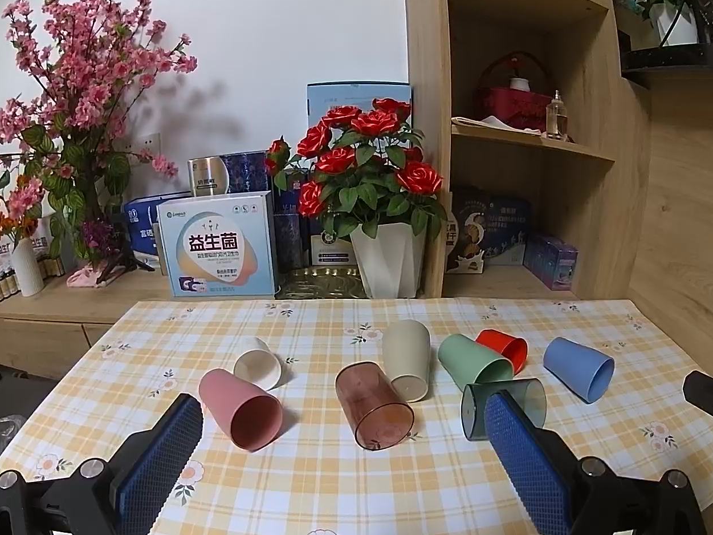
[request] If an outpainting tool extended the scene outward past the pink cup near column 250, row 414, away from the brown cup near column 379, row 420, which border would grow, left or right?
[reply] left
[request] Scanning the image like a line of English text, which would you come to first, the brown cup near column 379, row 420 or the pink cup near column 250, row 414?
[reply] the pink cup
